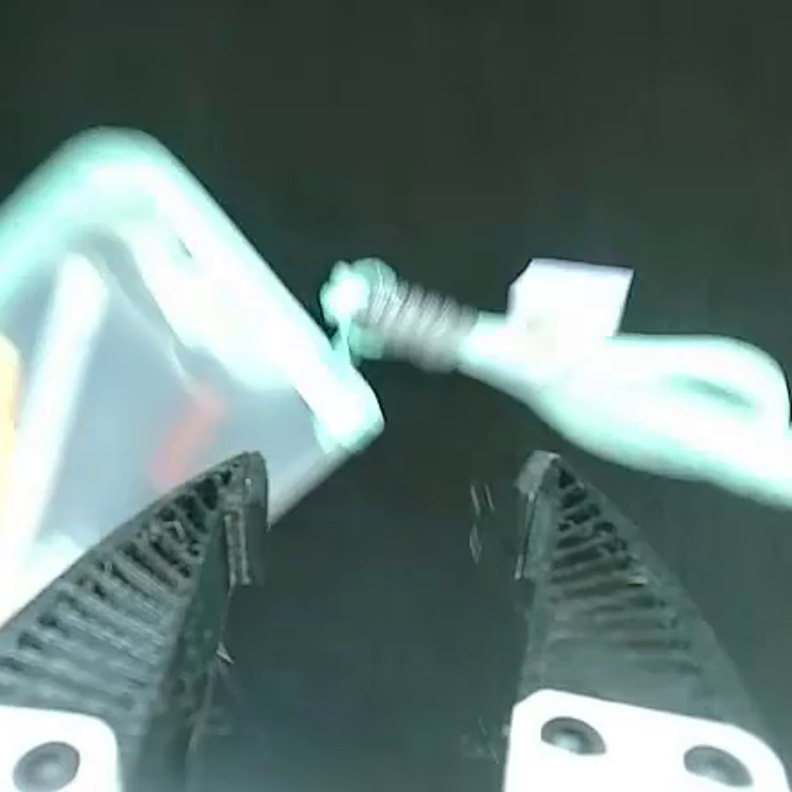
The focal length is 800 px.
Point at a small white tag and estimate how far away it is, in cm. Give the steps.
Position in the image: (557, 298)
Edges: (509, 291), (622, 304)
Apparent size = √((622 - 509)² + (304 - 291)²) = 114 px
Real size ≈ 3.6 cm
Distance from the camera = focal length × real size / apparent size = 800 × 3.6 / 114 = 25.3 cm
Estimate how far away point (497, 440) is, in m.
0.274
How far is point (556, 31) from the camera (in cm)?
26.7
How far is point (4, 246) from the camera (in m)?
0.306
